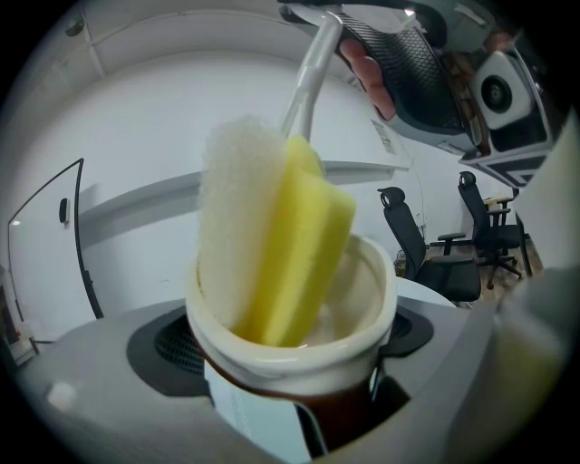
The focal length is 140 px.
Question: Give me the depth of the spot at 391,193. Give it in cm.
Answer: ~94.1 cm

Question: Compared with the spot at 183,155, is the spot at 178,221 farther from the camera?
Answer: Yes

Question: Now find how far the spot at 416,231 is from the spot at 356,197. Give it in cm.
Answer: ~69.1 cm

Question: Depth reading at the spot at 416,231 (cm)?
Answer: ~95.3 cm

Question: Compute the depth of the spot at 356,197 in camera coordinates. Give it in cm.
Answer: ~139.0 cm

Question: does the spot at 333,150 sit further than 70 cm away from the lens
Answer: Yes

